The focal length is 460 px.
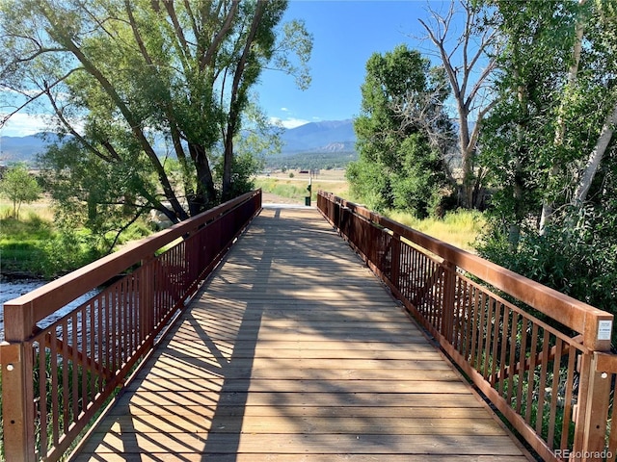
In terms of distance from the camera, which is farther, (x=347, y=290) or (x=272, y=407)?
(x=347, y=290)

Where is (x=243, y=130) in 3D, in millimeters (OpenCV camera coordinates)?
(-2487, -3850, 17688)

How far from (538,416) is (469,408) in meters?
0.59

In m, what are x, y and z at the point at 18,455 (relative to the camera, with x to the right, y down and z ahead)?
(-1.05, 0.82, 1.68)

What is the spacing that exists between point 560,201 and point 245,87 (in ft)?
37.1

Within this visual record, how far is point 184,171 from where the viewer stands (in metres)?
13.5

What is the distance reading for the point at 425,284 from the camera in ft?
12.9

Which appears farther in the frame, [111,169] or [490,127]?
[111,169]

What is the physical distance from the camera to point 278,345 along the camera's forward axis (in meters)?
3.53

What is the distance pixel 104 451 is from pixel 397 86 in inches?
745

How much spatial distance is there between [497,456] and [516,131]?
6.75m

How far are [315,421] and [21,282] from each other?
1390cm

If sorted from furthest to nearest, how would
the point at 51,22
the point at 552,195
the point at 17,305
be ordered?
the point at 51,22
the point at 552,195
the point at 17,305

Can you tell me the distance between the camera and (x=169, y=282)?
3.83m

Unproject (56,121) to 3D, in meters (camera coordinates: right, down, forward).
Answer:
(-6.60, -2.86, 12.12)

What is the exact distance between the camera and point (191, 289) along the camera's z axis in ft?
15.4

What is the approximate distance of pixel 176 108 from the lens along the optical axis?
460 inches

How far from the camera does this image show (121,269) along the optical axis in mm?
2609

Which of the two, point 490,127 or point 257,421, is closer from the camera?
point 257,421

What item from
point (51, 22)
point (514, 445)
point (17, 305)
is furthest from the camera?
point (51, 22)

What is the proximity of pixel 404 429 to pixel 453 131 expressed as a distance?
58.2ft

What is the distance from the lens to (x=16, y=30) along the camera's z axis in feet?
34.8

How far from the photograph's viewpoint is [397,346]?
3566 millimetres
